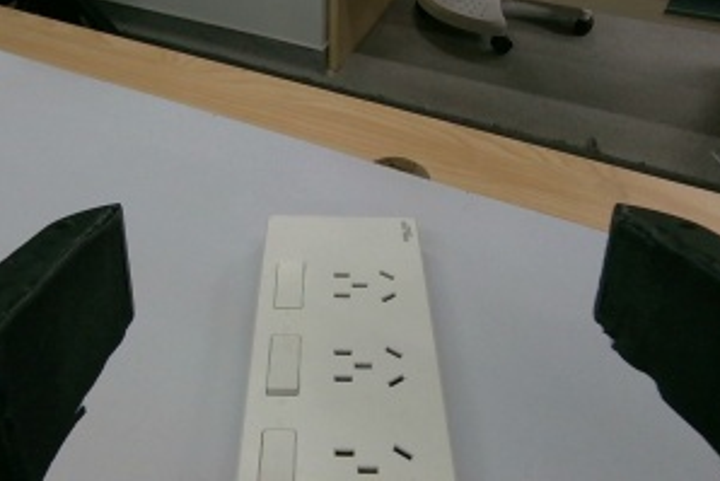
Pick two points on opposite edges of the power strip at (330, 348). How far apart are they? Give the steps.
True span ≈ 8.3 cm
Opposite edges: (254, 348), (436, 348)
Apparent span = 436 − 254 = 182 px
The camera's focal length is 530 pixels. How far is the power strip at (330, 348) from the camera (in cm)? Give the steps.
Distance = focal length × true span ÷ apparent span = 530 × 8.3 ÷ 182 = 24.2 cm
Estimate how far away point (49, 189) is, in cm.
35.3
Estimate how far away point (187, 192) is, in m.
0.352
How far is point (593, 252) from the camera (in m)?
0.313
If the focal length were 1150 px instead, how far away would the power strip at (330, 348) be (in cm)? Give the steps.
Distance = focal length × true span ÷ apparent span = 1150 × 8.3 ÷ 182 = 52.4 cm
